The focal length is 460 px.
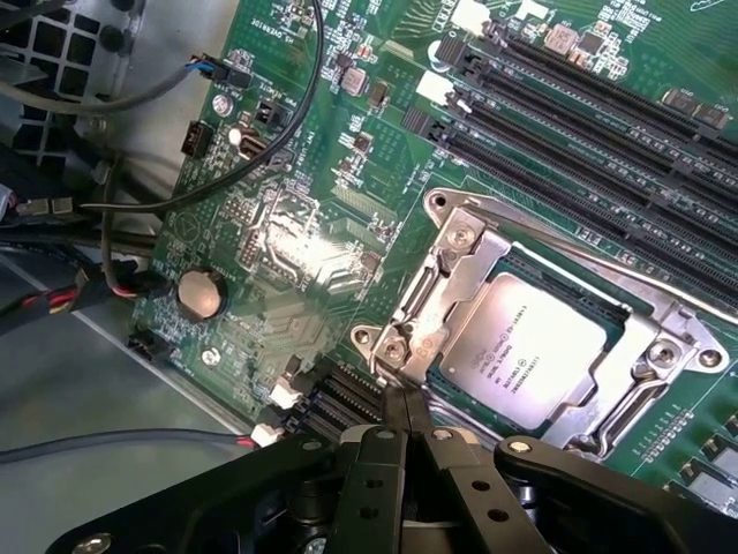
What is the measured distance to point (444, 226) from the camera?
0.485 ft

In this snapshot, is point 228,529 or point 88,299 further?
point 88,299

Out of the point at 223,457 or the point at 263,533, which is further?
the point at 223,457

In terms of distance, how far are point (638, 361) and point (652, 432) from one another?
0.083 ft

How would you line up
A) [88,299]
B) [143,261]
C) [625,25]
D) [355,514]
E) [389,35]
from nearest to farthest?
[355,514] < [625,25] < [389,35] < [88,299] < [143,261]

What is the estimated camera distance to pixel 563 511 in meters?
0.09

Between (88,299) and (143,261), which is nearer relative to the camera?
(88,299)

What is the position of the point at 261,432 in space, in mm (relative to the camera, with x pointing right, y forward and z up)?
(-40, 171, -56)

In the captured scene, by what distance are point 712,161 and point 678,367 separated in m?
0.06

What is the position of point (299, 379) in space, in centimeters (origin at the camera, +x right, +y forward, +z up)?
(-2.5, 16.2, -3.4)

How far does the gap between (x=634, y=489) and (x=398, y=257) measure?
9.7 cm

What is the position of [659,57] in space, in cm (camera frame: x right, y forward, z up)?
(8.0, 12.4, 6.2)

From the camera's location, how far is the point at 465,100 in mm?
134

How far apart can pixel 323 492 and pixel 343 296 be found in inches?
3.17

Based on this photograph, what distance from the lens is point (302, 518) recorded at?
0.324 ft

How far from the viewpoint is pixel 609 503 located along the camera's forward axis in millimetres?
84

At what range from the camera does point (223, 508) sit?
8.3cm

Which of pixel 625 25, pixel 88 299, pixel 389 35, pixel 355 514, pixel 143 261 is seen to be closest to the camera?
pixel 355 514

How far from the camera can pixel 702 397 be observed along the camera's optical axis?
13.7 centimetres

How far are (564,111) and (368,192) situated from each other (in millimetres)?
66

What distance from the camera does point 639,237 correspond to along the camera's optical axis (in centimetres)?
13.2

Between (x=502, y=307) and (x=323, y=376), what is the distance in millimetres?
69

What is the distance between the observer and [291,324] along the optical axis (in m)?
0.18
